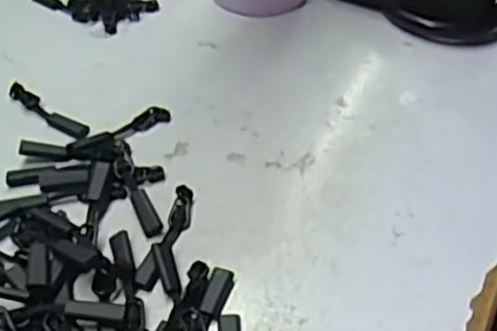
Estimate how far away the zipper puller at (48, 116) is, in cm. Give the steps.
Endpoints: (9, 88), (87, 137)
Real size ~ 4.9 cm
Size in pixels = sqrt((87 - 9)**2 + (137 - 88)**2) = 92 px
Focal length ~ 690 px
Depth = focal length * real size / size in pixels = 690 * 4.9 / 92 = 36.8 cm
